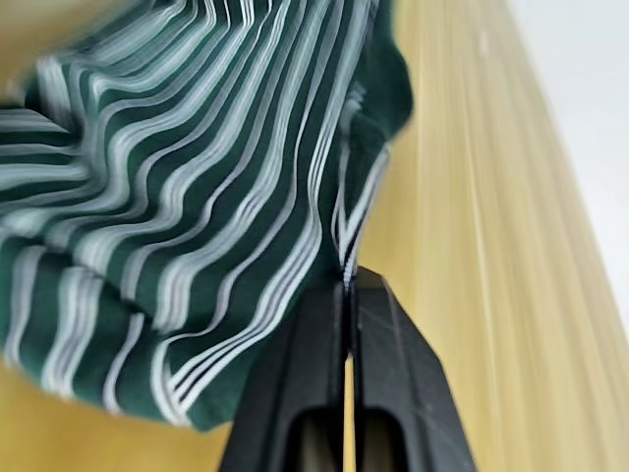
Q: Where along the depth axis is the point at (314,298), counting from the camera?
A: About 2.8 inches.
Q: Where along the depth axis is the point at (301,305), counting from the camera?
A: About 2.8 inches.
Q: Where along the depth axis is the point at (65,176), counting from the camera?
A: About 6.8 inches.
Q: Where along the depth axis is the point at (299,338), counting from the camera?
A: About 2.5 inches.
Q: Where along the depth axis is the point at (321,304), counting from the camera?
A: About 2.8 inches.
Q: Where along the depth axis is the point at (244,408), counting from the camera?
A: About 2.2 inches.
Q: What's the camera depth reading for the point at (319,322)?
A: About 2.6 inches.
